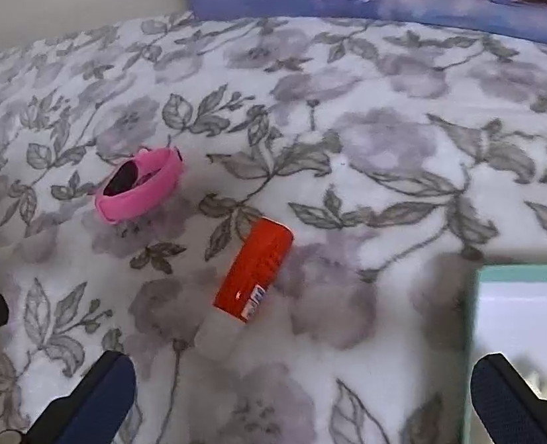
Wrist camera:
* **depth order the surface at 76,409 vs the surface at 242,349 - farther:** the surface at 242,349
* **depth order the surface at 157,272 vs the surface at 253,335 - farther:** the surface at 157,272
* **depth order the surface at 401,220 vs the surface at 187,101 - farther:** the surface at 187,101
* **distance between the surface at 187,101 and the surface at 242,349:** 20.9 centimeters
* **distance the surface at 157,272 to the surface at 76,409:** 15.8 centimeters
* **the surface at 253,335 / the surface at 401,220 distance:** 10.0 centimeters
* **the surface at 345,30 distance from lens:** 33.1 centimeters
